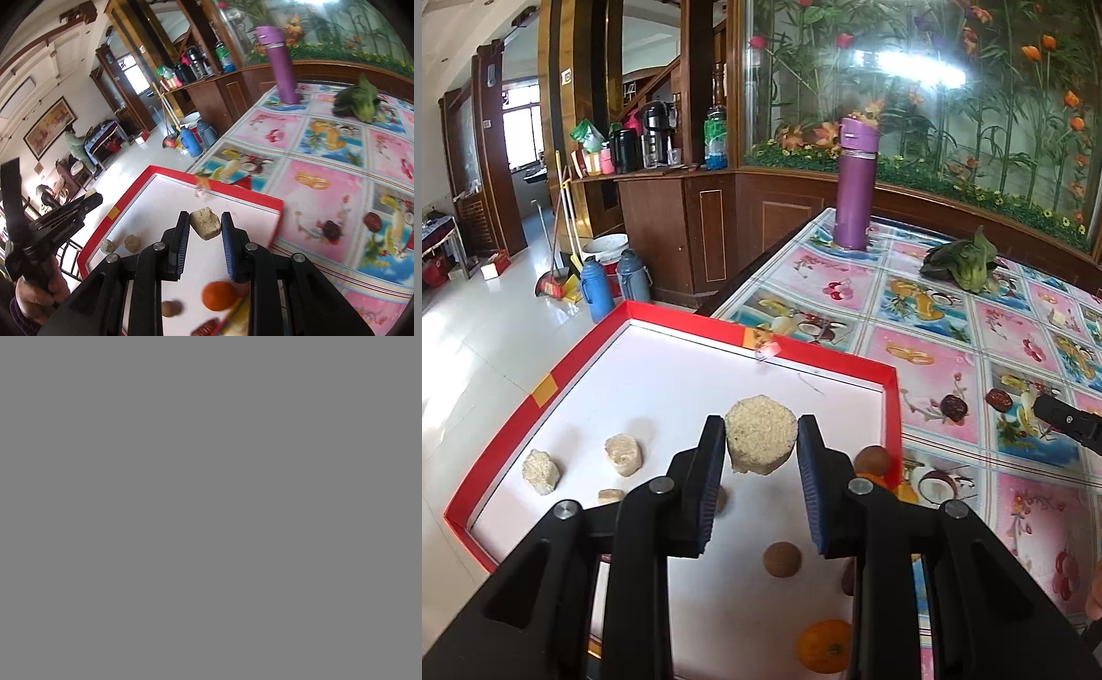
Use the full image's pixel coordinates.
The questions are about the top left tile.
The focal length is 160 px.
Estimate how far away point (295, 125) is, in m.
0.284
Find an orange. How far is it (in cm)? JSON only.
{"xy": [218, 295], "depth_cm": 11.1}
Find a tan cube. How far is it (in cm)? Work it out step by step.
Pixel: (205, 223)
Opposite edges: (194, 229), (218, 217)
Size in the image = sqrt((218 - 194)^2 + (229 - 217)^2) = 27 px
True size ≈ 2.1 cm
Distance = focal length * true size / size in the image = 160 * 2.1 / 27 = 12.4 cm
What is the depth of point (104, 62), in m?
2.267
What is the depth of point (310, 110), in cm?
29.9
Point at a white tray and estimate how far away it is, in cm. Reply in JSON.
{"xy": [165, 204], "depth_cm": 26.1}
